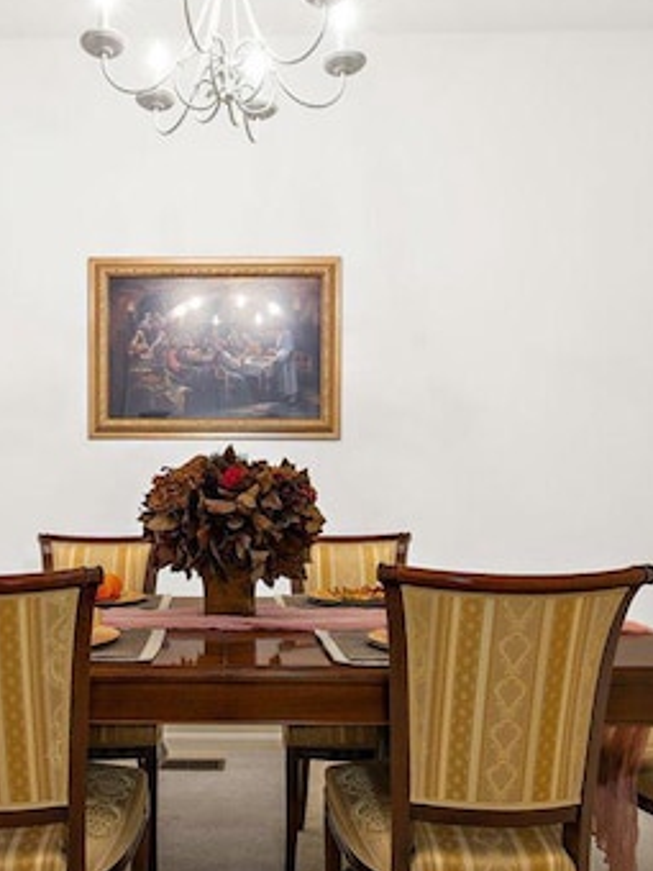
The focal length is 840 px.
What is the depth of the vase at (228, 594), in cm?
225.2
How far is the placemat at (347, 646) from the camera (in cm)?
182.1
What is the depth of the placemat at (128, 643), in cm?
185.3
